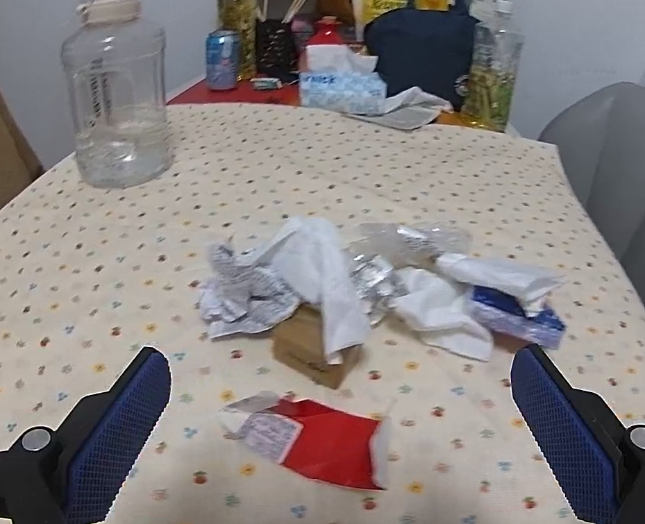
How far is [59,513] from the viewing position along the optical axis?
5.0 cm

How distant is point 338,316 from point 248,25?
0.80 metres

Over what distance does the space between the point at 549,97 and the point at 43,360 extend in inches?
49.52

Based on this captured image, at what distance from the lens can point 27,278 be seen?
307 millimetres

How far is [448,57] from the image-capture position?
69.5cm

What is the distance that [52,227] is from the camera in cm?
36.9

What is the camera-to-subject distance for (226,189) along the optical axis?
1.478ft

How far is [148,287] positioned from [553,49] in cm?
115.2

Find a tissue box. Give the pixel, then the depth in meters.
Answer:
(341, 82), 0.652 meters

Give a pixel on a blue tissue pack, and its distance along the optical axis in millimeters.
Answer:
(518, 318), 261 millimeters

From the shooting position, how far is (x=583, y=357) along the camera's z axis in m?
0.28

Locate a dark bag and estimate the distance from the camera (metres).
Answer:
(421,51), 0.697 metres

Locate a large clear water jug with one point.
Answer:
(116, 92)

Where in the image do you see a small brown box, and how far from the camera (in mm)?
(314, 356), 247 mm

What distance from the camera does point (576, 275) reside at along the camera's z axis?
361 mm

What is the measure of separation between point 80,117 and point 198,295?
0.26 metres

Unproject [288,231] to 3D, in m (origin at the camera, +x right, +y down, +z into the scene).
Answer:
(-0.021, -0.019, 0.268)

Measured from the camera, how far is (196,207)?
418 millimetres

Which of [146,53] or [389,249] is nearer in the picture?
[389,249]

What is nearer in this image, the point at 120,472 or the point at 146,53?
the point at 120,472

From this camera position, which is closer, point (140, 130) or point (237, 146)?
point (140, 130)

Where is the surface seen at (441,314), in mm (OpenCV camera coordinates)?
(79, 36, 276)
